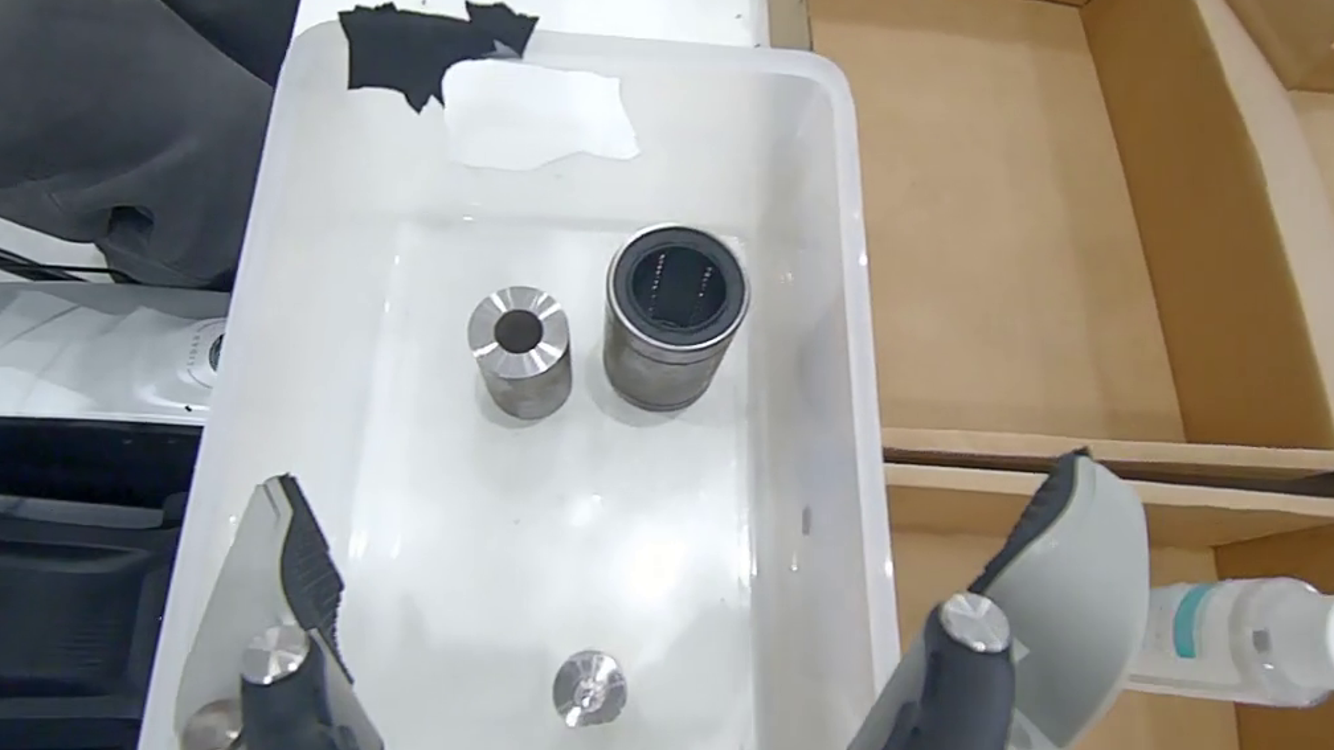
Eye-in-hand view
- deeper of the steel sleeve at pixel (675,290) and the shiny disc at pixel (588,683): The steel sleeve
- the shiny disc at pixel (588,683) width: 2.5 cm
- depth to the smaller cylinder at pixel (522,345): 24.9 cm
